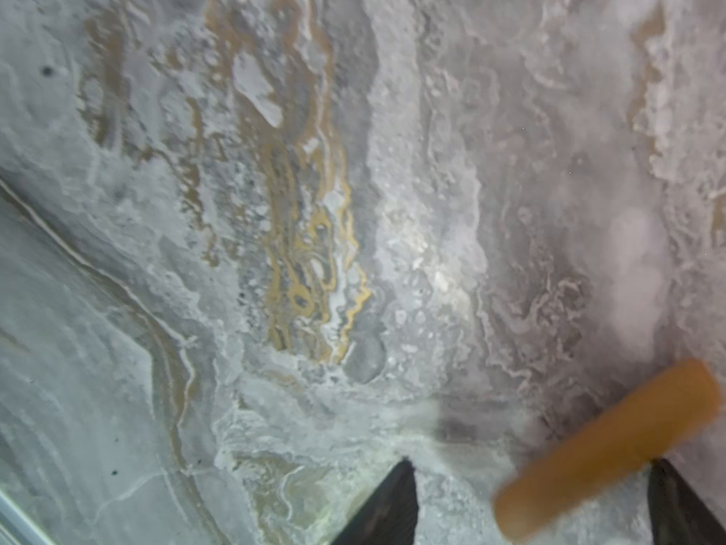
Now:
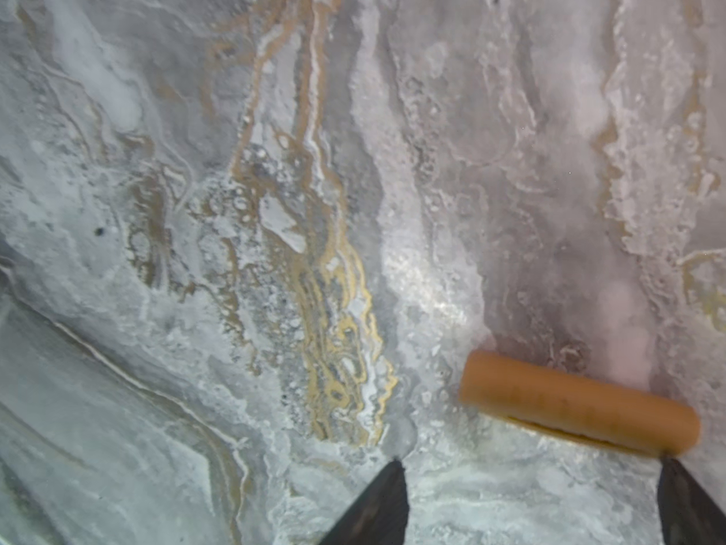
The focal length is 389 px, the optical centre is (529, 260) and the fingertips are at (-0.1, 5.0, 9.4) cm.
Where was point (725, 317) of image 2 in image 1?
out of view
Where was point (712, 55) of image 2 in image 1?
out of view
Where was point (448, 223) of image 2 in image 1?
[450, 112]
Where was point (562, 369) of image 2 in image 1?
[557, 305]
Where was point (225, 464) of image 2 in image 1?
[170, 363]
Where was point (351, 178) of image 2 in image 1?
[342, 42]
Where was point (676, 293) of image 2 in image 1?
[702, 232]
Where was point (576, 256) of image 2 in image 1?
[593, 172]
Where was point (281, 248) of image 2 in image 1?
[254, 119]
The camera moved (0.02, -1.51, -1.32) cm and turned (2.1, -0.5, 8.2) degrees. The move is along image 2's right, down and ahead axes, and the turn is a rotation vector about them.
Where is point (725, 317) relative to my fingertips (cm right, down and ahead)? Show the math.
Same point in image 1: out of view, so can't triangulate
Depth by eye ≈ 9.5 cm
Right of the camera = (x - centre x) * depth / focal length = (725 - 529) * 9.5 / 389 = 4.8 cm
Down from the camera = (y - centre y) * depth / focal length = (317 - 260) * 9.5 / 389 = 1.4 cm
From the fingertips = (right, down, depth) - fingertips = (4.8, 1.4, 9.5) - (-0.1, 5.0, 9.4) = (4.9, -3.6, 0.1) cm
Would the fingertips close on that exact spot? no
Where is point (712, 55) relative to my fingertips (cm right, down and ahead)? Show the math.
Same point in image 1: out of view, so can't triangulate
Depth by eye ≈ 8.2 cm
Right of the camera ≈ 3.9 cm
Down from the camera ≈ -4.1 cm
From the fingertips = (right, down, depth) - fingertips = (3.9, -4.1, 8.2) - (-0.1, 5.0, 9.4) = (4.0, -9.1, -1.2) cm
Would the fingertips close on that exact spot? no
